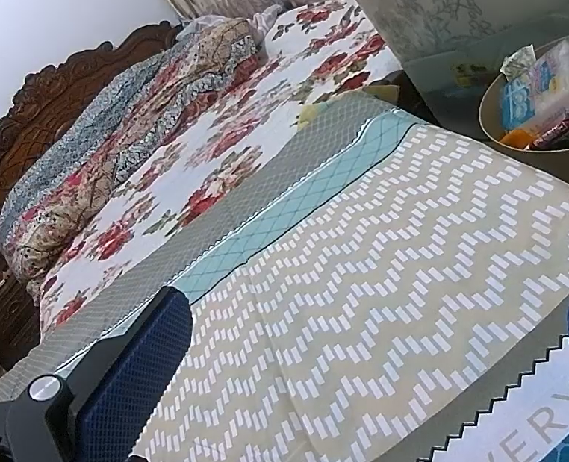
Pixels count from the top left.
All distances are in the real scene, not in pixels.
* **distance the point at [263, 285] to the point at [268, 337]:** 7 cm
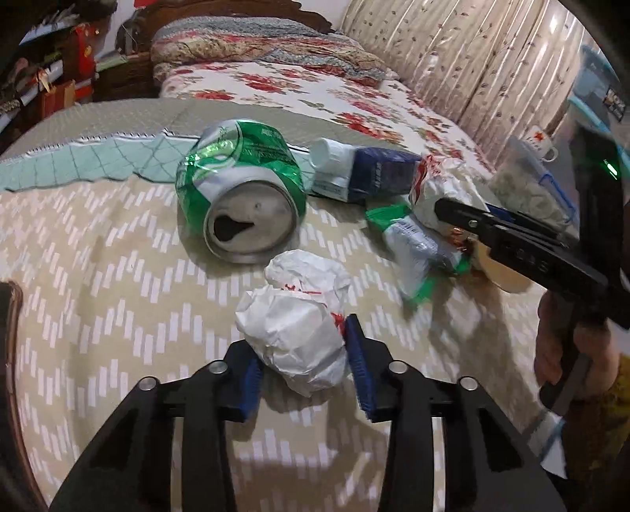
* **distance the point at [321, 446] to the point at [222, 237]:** 13 cm
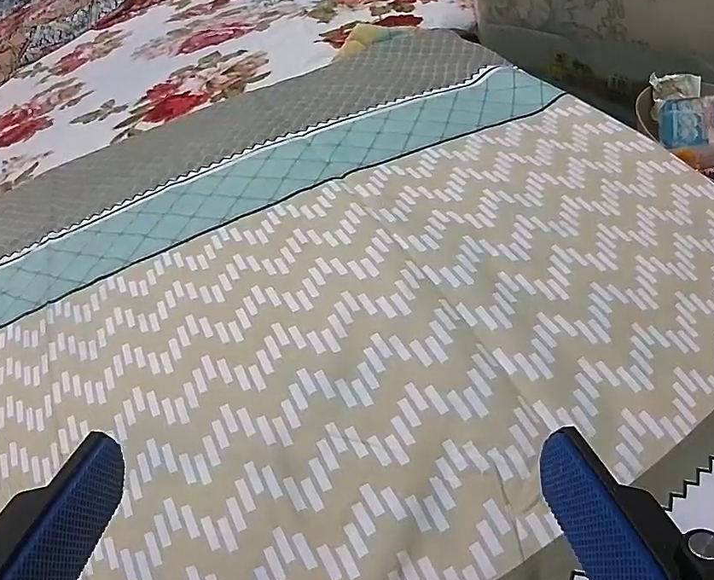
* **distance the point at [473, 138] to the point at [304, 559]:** 33 cm
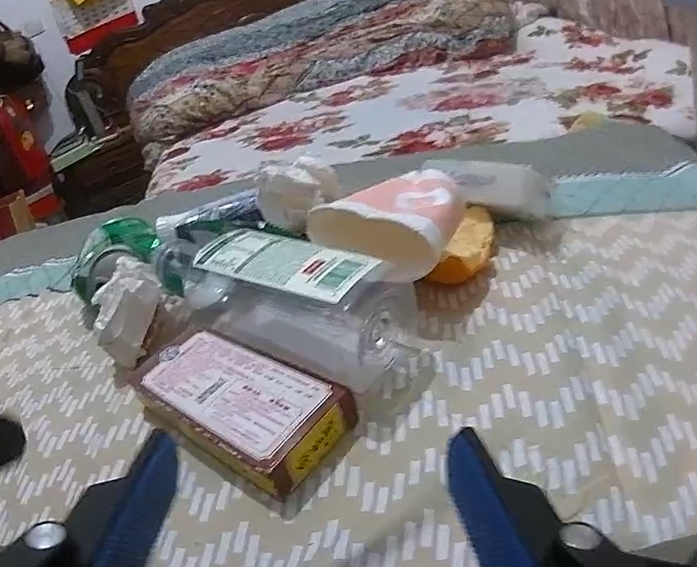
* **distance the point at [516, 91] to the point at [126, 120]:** 182 cm
